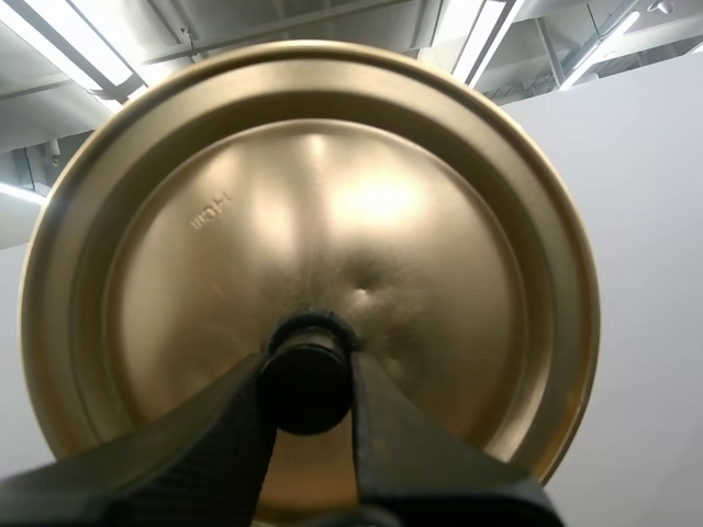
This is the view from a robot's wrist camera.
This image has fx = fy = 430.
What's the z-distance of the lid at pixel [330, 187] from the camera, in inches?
6in
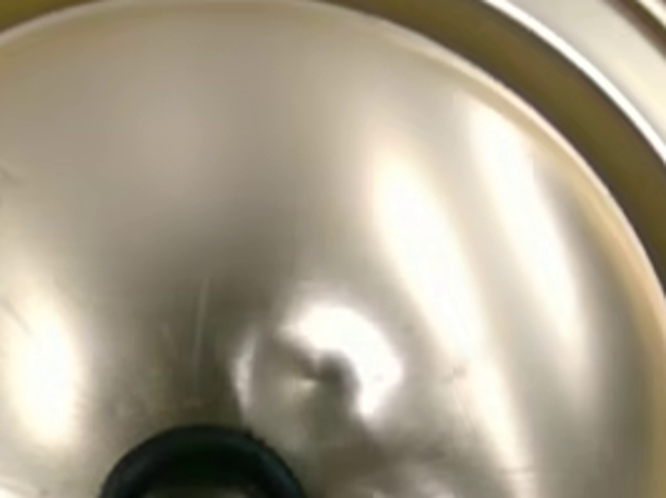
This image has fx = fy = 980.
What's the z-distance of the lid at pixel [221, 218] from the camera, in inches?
6in
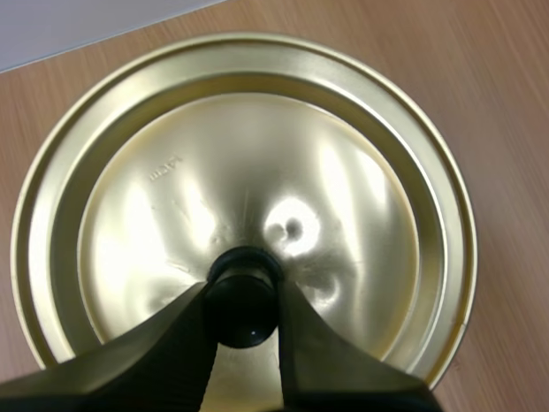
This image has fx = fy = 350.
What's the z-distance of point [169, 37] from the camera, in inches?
11in
